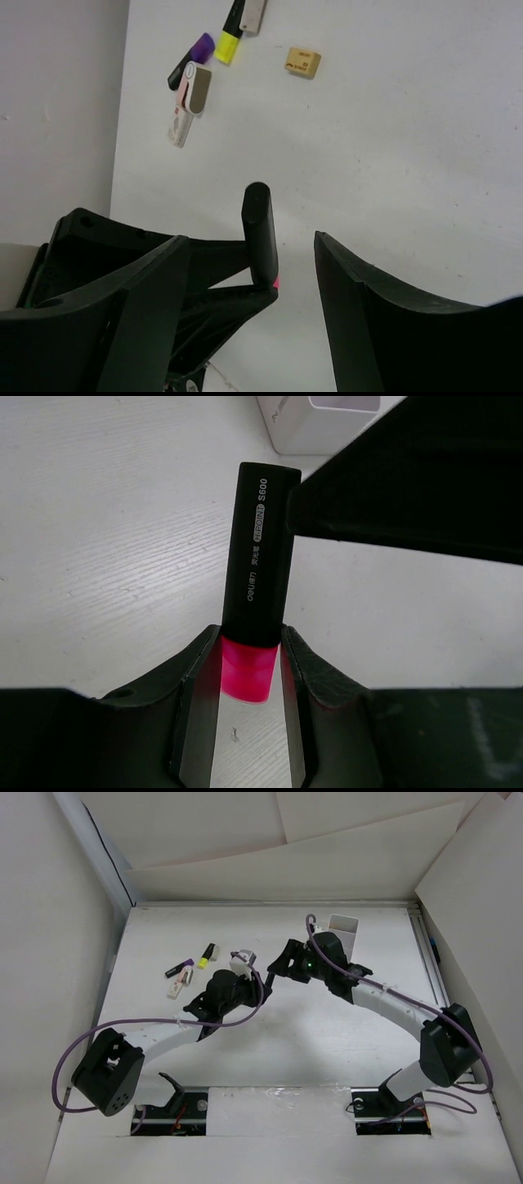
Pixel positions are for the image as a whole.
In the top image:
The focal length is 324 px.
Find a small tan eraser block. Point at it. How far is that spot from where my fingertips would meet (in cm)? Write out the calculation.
Where the fingertips would meet: at (252, 239), depth ~ 14.9 cm
Small tan eraser block: at (303, 62), depth ~ 31.5 cm
Forward = object depth - fingertip depth = 31.5 - 14.9 = 16.6 cm
Right of the fingertips ~ 4.4 cm
Down from the fingertips ~ -15.2 cm
Distance = sqrt(forward**2 + right**2 + down**2) = sqrt(16.6**2 + 4.4**2 + (-15.2)**2) = 22.9 cm
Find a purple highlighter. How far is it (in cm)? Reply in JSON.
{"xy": [201, 48], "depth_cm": 41.9}
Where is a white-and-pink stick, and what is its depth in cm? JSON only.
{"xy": [188, 103], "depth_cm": 42.5}
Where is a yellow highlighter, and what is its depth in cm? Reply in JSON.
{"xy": [229, 41], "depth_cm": 38.4}
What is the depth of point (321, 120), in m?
0.32
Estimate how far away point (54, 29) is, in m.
0.57
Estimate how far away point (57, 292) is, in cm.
16.3
